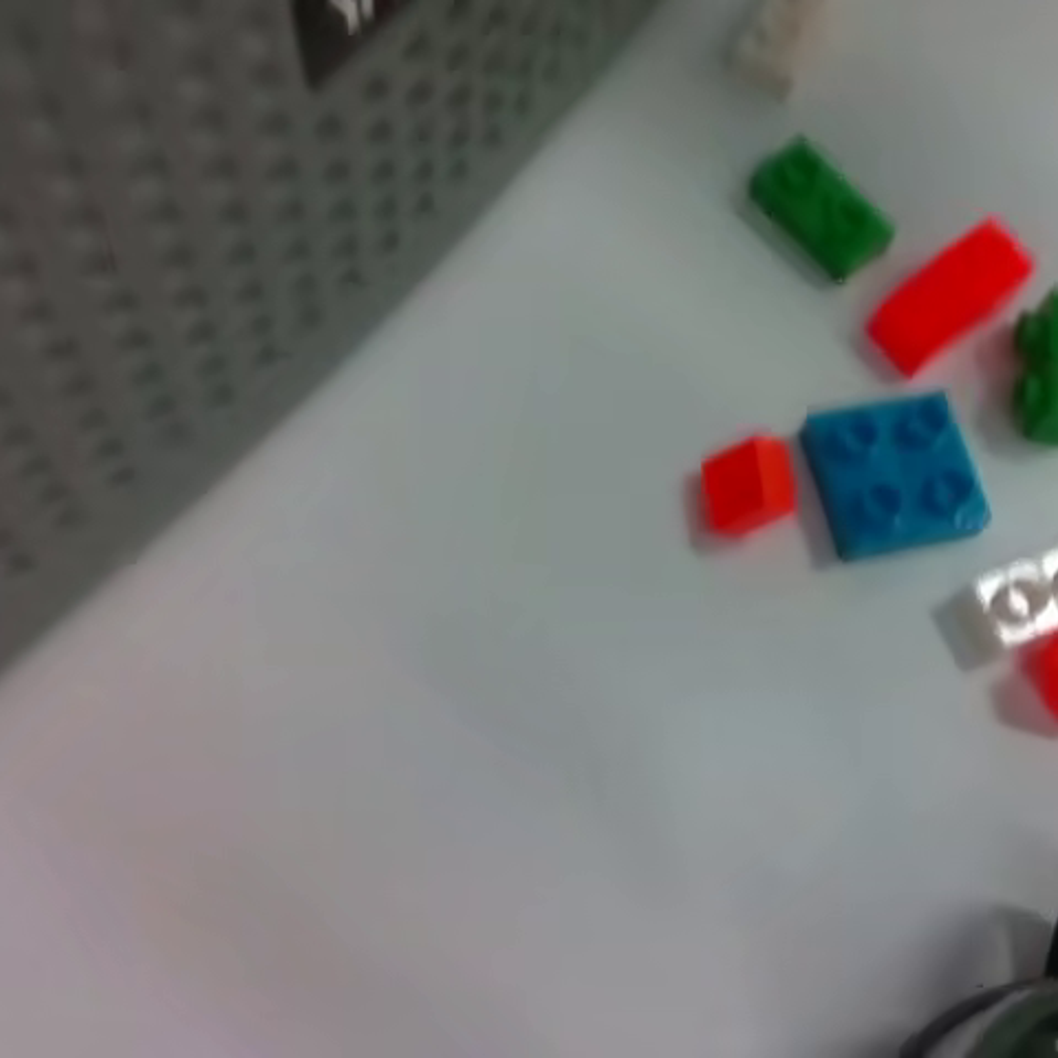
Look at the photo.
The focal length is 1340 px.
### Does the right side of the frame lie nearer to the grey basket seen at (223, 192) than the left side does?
No.

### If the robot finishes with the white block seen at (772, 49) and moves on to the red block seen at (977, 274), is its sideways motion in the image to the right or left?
Right.

